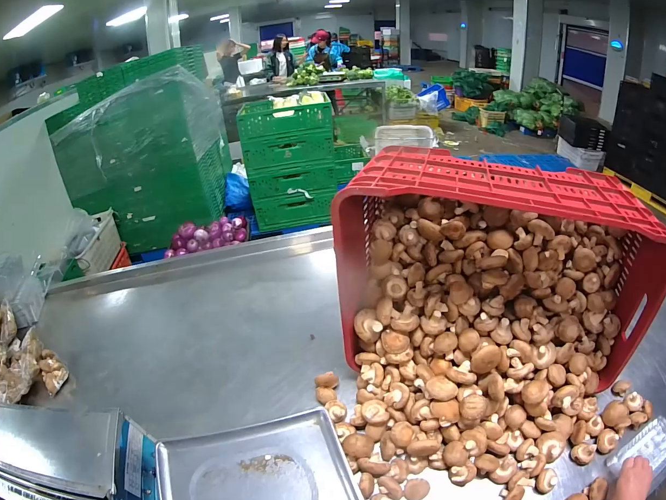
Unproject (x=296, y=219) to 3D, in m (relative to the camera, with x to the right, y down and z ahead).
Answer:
(-0.238, -0.198, 2.160)

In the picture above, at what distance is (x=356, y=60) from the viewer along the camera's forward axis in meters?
5.860

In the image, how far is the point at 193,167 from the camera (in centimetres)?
204.0

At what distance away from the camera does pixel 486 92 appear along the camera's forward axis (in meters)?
4.394

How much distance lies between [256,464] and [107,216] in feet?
7.045

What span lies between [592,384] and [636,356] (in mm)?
235

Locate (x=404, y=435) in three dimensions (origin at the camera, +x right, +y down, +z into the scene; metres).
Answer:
(0.114, 0.324, 0.509)

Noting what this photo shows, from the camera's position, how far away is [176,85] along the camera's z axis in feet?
5.544

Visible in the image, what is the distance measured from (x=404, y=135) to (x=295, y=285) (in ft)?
6.159

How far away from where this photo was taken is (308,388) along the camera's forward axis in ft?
2.186

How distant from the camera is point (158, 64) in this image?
1.558 m

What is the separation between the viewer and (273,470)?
44.7 cm

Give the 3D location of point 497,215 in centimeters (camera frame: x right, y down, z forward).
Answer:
(30.0, -6.4, 55.9)

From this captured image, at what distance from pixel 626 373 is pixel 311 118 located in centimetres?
198.8

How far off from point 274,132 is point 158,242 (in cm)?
126.8

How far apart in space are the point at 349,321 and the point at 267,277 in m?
0.387

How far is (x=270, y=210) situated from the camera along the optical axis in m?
2.135

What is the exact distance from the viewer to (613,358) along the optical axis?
0.484 m
